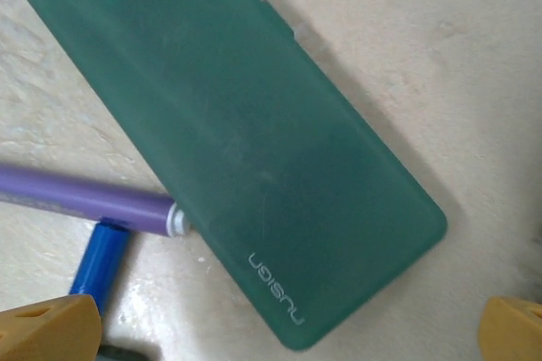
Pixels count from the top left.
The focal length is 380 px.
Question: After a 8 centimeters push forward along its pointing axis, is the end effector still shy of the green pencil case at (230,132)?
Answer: No

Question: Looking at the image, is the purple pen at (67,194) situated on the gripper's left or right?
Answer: Confirmed: left.

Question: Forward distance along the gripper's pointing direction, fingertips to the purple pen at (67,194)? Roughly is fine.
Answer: 6 centimeters in the pointing direction.

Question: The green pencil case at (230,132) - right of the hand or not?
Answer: No

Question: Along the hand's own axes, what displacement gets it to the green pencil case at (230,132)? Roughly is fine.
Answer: It's 2 centimeters to the left, 3 centimeters up and 6 centimeters forward in the gripper's frame.

